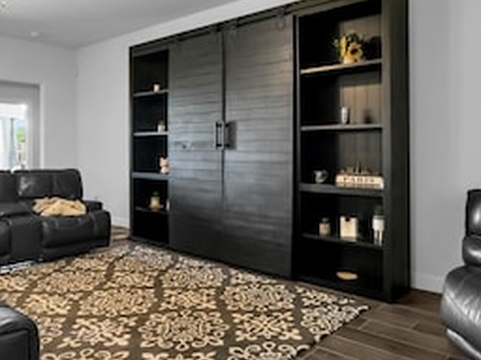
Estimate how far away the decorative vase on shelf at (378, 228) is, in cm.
344.4
